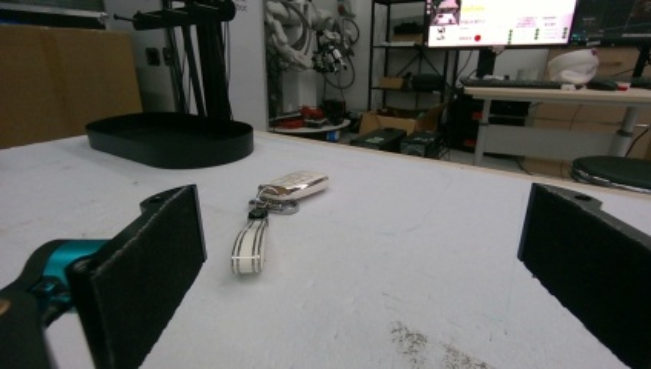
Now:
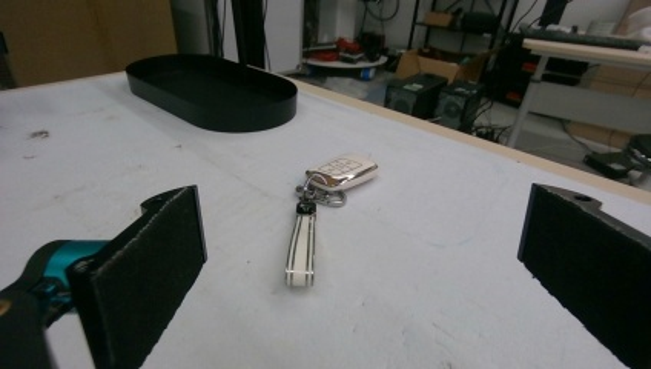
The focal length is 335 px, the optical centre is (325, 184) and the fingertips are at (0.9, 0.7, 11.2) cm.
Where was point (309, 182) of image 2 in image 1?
[261, 194]
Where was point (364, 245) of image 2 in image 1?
[315, 239]
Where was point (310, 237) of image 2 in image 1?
[259, 230]
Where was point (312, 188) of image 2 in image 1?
[264, 199]
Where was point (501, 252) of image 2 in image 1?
[448, 233]
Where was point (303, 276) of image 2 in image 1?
[249, 261]
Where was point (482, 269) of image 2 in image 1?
[431, 247]
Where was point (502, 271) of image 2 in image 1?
[449, 247]
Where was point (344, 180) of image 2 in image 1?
[296, 190]
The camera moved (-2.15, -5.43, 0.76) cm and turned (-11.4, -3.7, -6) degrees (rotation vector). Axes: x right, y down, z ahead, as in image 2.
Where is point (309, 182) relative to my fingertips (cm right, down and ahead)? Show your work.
Same point in image 1: (261, 194)
Lens distortion: small
Corrected for the turn = (261, 194) rotated by (11.4, 3.7, 6) degrees = (285, 121)
Disparity in y = 121 − 182 = -61 px
Pixels from centre = 121 − 184 = -63 px
Depth = (focal length × move down − pixels from centre × move ahead) / disparity = (335 × (-5.43) − (-63) × 0.76) / (-61) = (-1819.05 − (-47.88)) / (-61) = -1771.17 / (-61) = 29.0 cm
Right of the camera = (x − centre x) × depth / focal length = (309 − 325) × 29.0 / 335 = -1.4 cm
Down from the camera = (y − centre y) × depth / focal length = (182 − 184) × 29.0 / 335 = -0.2 cm
From the fingertips = (right, down, depth) − fingertips = (-1.4, -0.2, 29.0) − (0.9, 0.7, 11.2) = (-2.3, -0.9, 17.8) cm
Between the fingers? no
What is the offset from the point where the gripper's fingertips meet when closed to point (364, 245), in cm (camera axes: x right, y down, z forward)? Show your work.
Same point in image 1: (315, 239)
Lens distortion: small
Corrected for the turn = (315, 239) rotated by (11.4, 3.7, 6) degrees = (335, 172)
Disparity in y = 172 − 245 = -73 px
Pixels from centre = 172 − 184 = -12 px
Depth = (focal length × move down − pixels from centre × move ahead) / disparity = (335 × (-5.43) − (-12) × 0.76) / (-73) = (-1819.05 − (-9.12)) / (-73) = -1809.93 / (-73) = 24.8 cm
Right of the camera = (x − centre x) × depth / focal length = (364 − 325) × 24.8 / 335 = 2.9 cm
Down from the camera = (y − centre y) × depth / focal length = (245 − 184) × 24.8 / 335 = 4.5 cm
From the fingertips = (right, down, depth) − fingertips = (2.9, 4.5, 24.8) − (0.9, 0.7, 11.2) = (2.0, 3.8, 13.6) cm
Between the fingers? no
